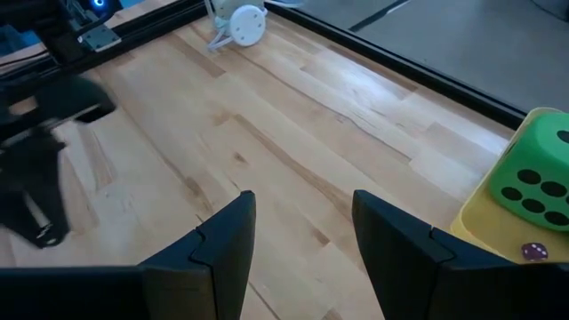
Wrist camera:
Guess how far the tray @ x=485, y=226 is from the lens. (Unit: centimeters)
28.9 cm
I'm trying to figure out if pixel x=165, y=30 or the green die @ x=533, y=173 is closer to the camera. Which?
the green die @ x=533, y=173
Find the distance between the tray @ x=485, y=226 and the green die @ x=533, y=173. (Unit: centimeters)
6.8 cm
Please tell me whether pixel x=214, y=16 or pixel x=388, y=129 is farther from the camera.
pixel x=214, y=16
How far away from the viewer does pixel x=92, y=173 sit (centimeters)?
37.5 cm
Checking: how far is pixel x=264, y=102 from my camera right now (centimeters)?
43.1 cm
